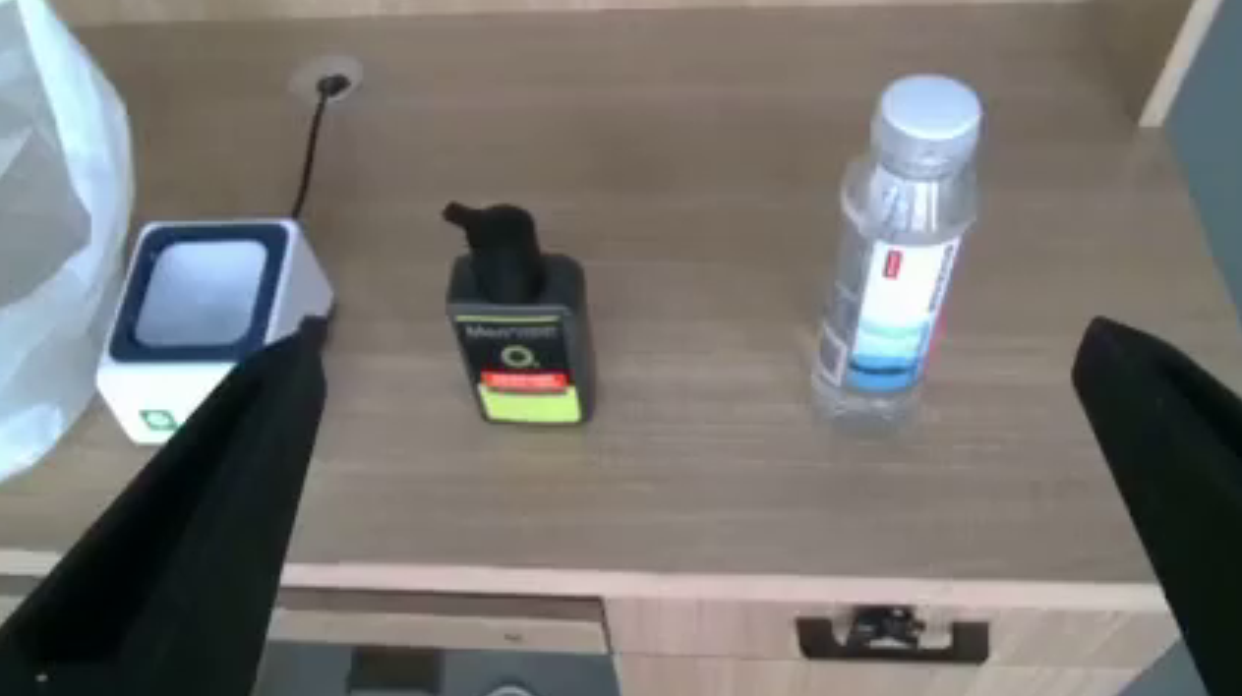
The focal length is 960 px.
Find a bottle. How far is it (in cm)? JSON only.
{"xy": [907, 193], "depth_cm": 35.1}
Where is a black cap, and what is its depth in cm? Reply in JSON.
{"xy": [500, 228], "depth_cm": 41.2}
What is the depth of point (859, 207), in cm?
36.8
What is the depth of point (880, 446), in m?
0.504
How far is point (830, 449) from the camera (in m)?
0.505
